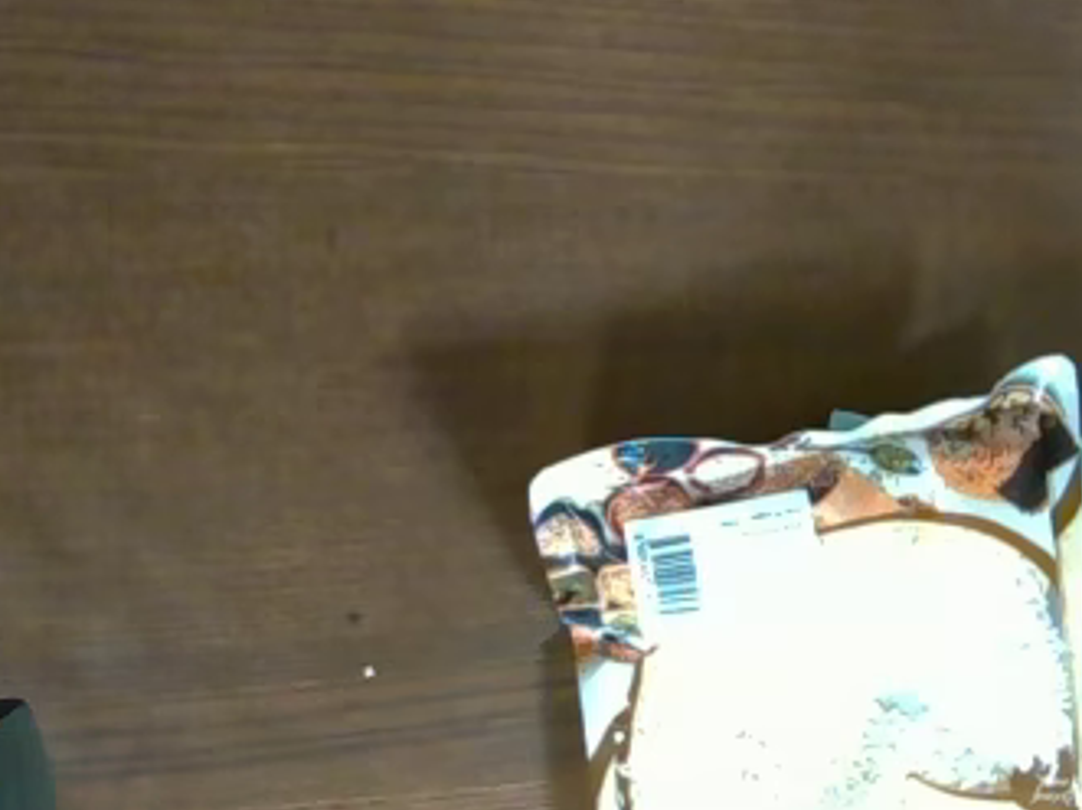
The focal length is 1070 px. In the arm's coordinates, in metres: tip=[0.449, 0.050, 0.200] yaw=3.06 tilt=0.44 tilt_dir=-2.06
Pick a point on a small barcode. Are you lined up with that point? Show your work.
Small barcode: at (668, 550)
Spot straight below the gripper: (439, 460)
Error right in the image ≈ 0.056 m
Error up in the image ≈ -0.019 m
Image right, in the arm's axes = (cos(yaw), sin(yaw)) = (cos(3.06), sin(3.06)) = (-0.997, 0.082)
Image up, in the arm's axes = (-sin(yaw), cos(yaw)) = (-0.082, -0.997)
Move = error right · image right + error up · image up = 0.056 · (-0.997, 0.082) + (-0.019) · (-0.082, -0.997) = (-0.054, 0.024) m
Goal = tip + move = (0.449, 0.050) + (-0.054, 0.024) = (0.395, 0.074) m
Distance to move = √((-0.054)² + 0.024²) = 0.059 m
Lined up (within 0.02 m)? 0.059 ≥ 0.02, so no
